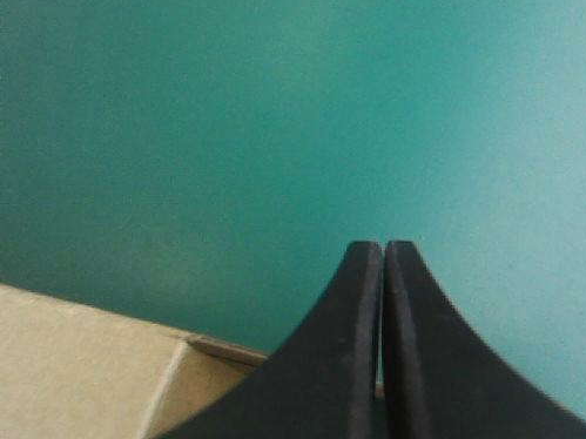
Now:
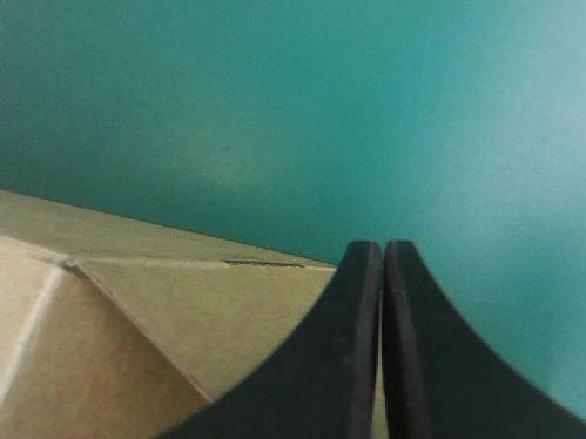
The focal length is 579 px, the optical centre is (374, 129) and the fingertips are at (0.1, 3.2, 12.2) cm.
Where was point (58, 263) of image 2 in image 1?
[183, 338]
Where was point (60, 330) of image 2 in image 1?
[180, 392]
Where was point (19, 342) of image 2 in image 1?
[153, 399]
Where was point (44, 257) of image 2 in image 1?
[171, 334]
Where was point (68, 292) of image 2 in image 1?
[188, 362]
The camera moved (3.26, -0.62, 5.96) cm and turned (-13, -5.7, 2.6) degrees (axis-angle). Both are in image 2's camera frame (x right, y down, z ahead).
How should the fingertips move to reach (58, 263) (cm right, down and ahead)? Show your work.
In image 1: (183, 338)
Lens distortion: small
Without the rotation = (183, 338) rotated by (13, 5.7, -2.6) degrees = (259, 201)
Disparity in x = 259 - 58 = 201 px
Pixels from centre = 259 - 374 = -115 px
Depth = (focal length * move right - pixels from centre * move ahead) / disparity = (579 * 3.26 - (-115) * 5.96) / 201 = (1887.54 - (-685.4)) / 201 = 2572.94 / 201 = 12.8 cm
Right of the camera = (x - centre x) * depth / focal length = (58 - 374) * 12.8 / 579 = -7.0 cm
Down from the camera = (y - centre y) * depth / focal length = (263 - 129) * 12.8 / 579 = 3.0 cm
Offset = (right, down, depth) - fingertips = (-7.0, 3.0, 12.8) - (0.1, 3.2, 12.2) = (-7.1, -0.2, 0.6) cm
Would closing now pinch that exact spot? no
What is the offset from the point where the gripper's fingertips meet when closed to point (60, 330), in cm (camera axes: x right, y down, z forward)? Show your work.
In image 1: (180, 392)
Lens distortion: small
Without the rotation = (180, 392) rotated by (13, 5.7, -2.6) degrees = (262, 248)
Disparity in x = 262 - 60 = 202 px
Pixels from centre = 262 - 374 = -112 px
Depth = (focal length * move right - pixels from centre * move ahead) / disparity = (579 * 3.26 - (-112) * 5.96) / 202 = (1887.54 - (-667.52)) / 202 = 2555.06 / 202 = 12.6 cm
Right of the camera = (x - centre x) * depth / focal length = (60 - 374) * 12.6 / 579 = -6.8 cm
Down from the camera = (y - centre y) * depth / focal length = (330 - 129) * 12.6 / 579 = 4.4 cm
Offset = (right, down, depth) - fingertips = (-6.8, 4.4, 12.6) - (0.1, 3.2, 12.2) = (-6.9, 1.2, 0.4) cm
Would closing now pinch that exact spot? no
